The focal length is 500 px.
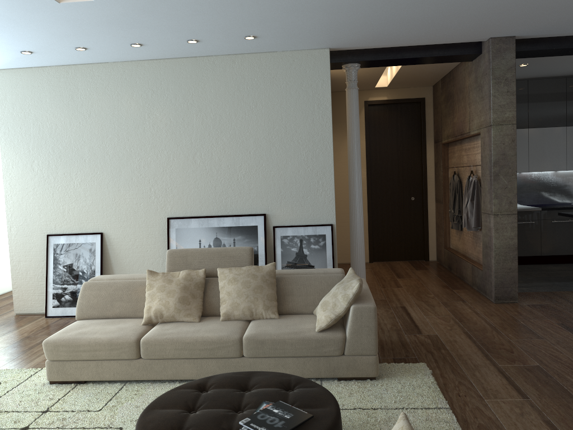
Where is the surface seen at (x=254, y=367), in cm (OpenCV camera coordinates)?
(-24, 114, 371)

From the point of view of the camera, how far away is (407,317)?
530cm

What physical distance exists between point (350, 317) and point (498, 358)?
1.38 metres

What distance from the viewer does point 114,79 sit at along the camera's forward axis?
19.2ft

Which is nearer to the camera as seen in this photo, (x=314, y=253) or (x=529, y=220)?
(x=314, y=253)

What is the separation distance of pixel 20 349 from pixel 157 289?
5.72ft

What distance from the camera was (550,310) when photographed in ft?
17.5

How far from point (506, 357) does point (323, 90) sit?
3.36m

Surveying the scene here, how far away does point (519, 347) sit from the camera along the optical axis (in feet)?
14.0

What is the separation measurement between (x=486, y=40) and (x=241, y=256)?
376cm

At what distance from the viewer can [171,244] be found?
232 inches

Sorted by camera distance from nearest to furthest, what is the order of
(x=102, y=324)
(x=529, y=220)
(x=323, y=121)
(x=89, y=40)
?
(x=102, y=324)
(x=89, y=40)
(x=323, y=121)
(x=529, y=220)

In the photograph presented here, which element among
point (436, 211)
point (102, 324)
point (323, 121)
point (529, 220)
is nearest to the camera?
point (102, 324)

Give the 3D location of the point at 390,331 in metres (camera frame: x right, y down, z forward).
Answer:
(1.02, 1.14, 4.85)

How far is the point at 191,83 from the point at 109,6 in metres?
1.78

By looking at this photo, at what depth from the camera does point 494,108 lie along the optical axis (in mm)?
5557

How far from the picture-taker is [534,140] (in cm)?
813

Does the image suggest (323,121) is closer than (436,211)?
Yes

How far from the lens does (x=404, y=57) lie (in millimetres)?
5873

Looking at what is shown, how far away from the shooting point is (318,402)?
8.55 feet

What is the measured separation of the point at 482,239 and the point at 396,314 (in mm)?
1823

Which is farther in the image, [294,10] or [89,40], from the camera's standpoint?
[89,40]

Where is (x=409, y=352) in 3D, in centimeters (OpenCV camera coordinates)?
(106, 118, 427)
